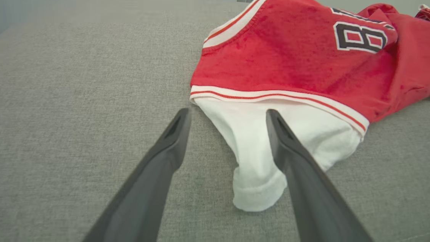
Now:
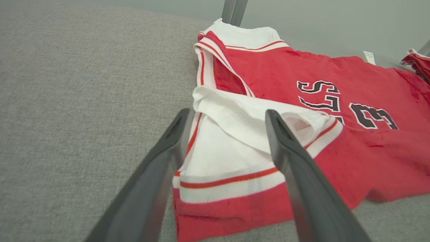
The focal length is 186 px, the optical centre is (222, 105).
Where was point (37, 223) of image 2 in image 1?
[119, 100]
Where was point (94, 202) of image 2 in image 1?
[153, 91]
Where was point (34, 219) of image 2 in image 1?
[116, 98]
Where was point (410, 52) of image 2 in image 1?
[422, 8]
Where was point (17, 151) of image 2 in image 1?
[101, 68]
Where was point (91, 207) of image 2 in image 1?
[151, 93]
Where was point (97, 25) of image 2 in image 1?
[138, 6]
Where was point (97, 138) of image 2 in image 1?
[150, 62]
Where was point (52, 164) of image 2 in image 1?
[124, 74]
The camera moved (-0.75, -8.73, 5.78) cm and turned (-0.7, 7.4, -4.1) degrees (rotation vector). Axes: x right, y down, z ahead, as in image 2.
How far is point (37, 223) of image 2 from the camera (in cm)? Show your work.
Match in image 1: (119, 100)
Lens distortion: too large to triangulate
Depth ≈ 10.6 cm
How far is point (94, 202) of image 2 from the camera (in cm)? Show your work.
Match in image 1: (153, 91)
Lens distortion: small
Corrected for the turn = (153, 91) rotated by (0.7, -7.4, 4.1) degrees = (125, 82)
Shift in y = 82 - 202 = -120 px
Pixels from centre = 82 - 105 = -23 px
Depth = (focal length * move down - pixels from centre * move ahead) / shift = (186 * (-8.73) - (-23) * 5.78) / (-120) = (-1623.78 - (-132.94)) / (-120) = -1490.84 / (-120) = 12.4 cm
